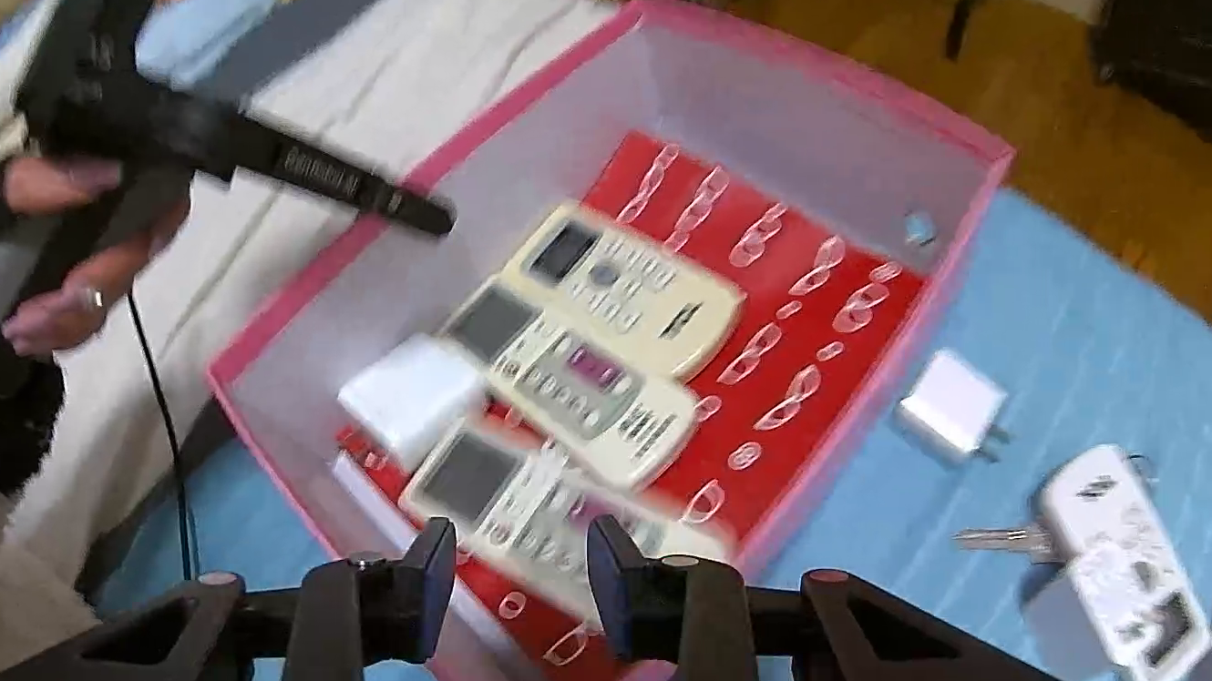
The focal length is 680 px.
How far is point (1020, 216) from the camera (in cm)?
31.5
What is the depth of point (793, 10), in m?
1.091
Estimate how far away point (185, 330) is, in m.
0.433
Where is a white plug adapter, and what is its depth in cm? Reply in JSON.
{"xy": [950, 419], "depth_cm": 25.8}
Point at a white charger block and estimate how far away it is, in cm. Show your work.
Position in the image: (412, 401)
Endpoints: (370, 435), (462, 349)
Size in the image = √((462 - 370)² + (435 - 349)²) = 126 px
Real size ≈ 6.0 cm
Depth = focal length · real size / size in the image = 680 · 6.0 / 126 = 32.4 cm
